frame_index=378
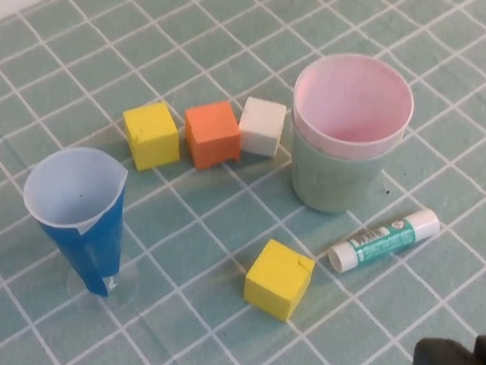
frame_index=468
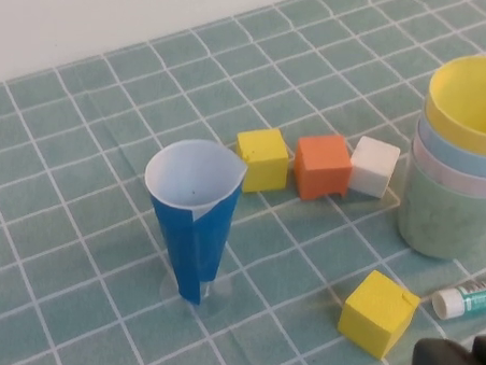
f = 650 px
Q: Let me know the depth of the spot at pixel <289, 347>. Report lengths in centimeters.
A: 43
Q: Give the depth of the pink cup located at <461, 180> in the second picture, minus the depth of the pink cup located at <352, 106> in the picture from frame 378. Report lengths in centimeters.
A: -7
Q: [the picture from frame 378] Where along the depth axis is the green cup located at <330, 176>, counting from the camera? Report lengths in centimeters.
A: 44
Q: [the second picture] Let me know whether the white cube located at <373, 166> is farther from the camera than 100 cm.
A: Nope.
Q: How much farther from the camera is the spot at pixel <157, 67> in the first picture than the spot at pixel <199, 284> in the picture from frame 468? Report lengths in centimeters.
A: 16
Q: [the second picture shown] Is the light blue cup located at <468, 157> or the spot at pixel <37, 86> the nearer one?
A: light blue cup located at <468, 157>
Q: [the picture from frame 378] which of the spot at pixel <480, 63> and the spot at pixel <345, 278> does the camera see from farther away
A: spot at pixel <480, 63>
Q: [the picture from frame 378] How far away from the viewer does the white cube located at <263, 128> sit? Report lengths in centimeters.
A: 51
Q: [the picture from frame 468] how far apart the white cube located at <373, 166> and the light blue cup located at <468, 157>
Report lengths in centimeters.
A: 12
